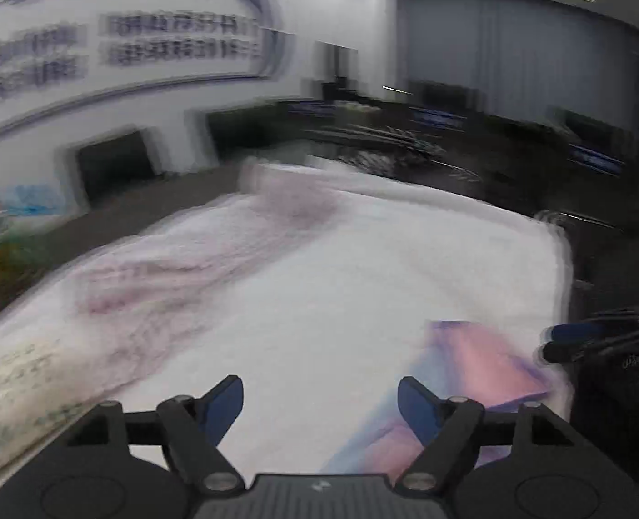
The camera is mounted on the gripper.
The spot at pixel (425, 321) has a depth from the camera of 35.0 centimetres.
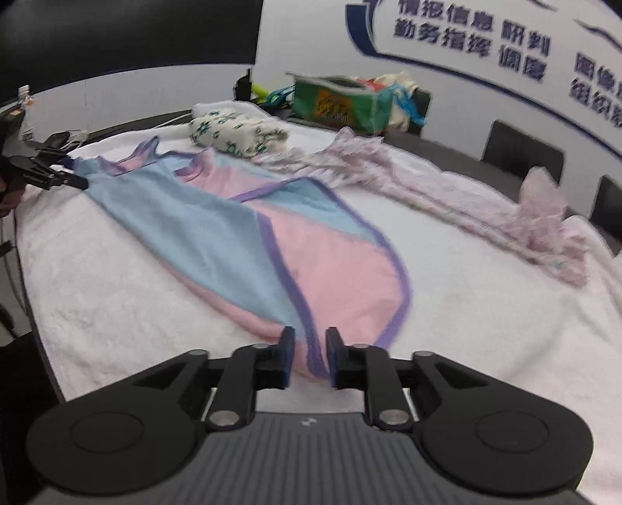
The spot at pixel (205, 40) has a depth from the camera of 174.1 centimetres.
